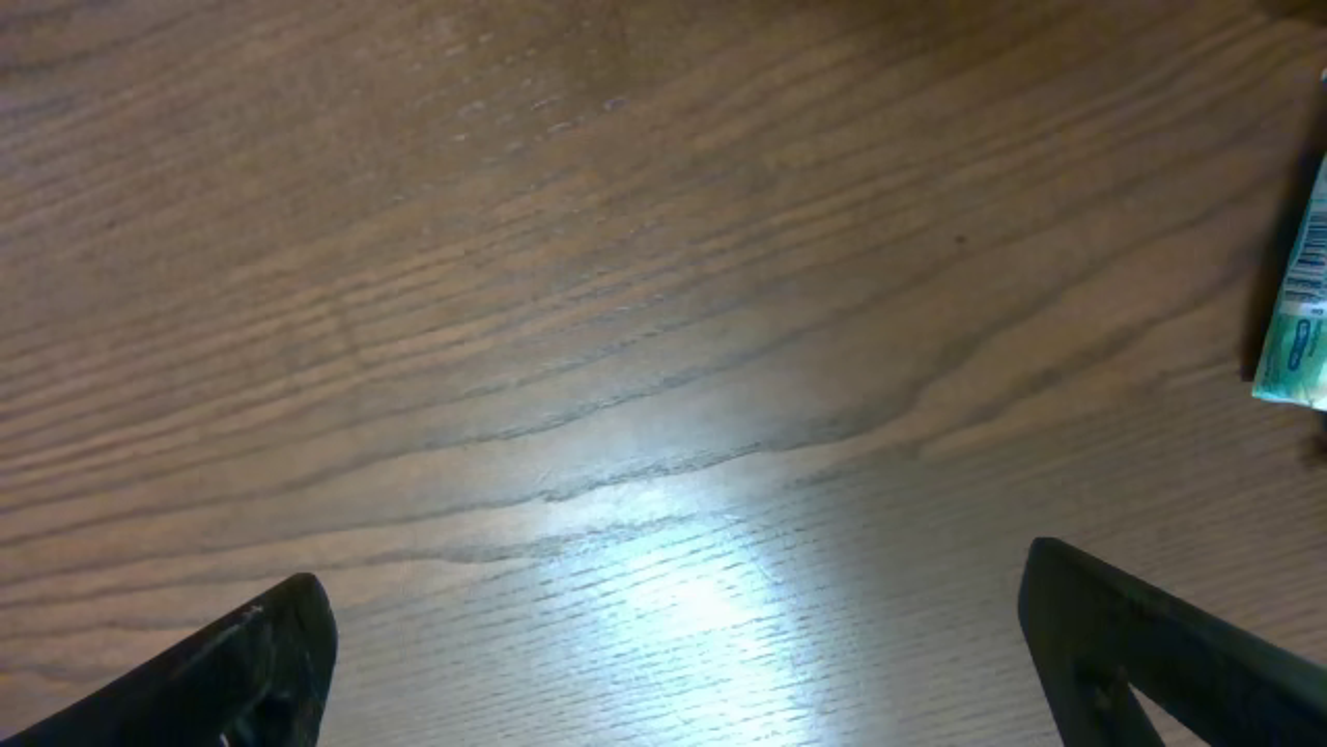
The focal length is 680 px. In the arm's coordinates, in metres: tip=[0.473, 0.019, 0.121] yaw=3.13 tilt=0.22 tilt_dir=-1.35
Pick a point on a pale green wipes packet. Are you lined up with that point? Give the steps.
Pale green wipes packet: pixel (1292, 376)
Where the gripper would land: (679, 392)
Error right in the image ≈ 0.181 m
Error up in the image ≈ 0.011 m
Image right, in the arm's axes = (cos(yaw), sin(yaw)) = (cos(3.13), sin(3.13)) = (-1.000, 0.012)
Image up, in the arm's axes = (-sin(yaw), cos(yaw)) = (-0.012, -1.000)
Move = error right × image right + error up × image up = 0.181 × (-1.000, 0.012) + 0.011 × (-0.012, -1.000) = (-0.181, -0.009) m
New position = tip + move = (0.473, 0.019) + (-0.181, -0.009) = (0.292, 0.010) m
Length of the move = √((-0.181)² + (-0.009)²) = 0.181 m
Lined up (within 0.02 m)? 0.181 ≥ 0.02, so no
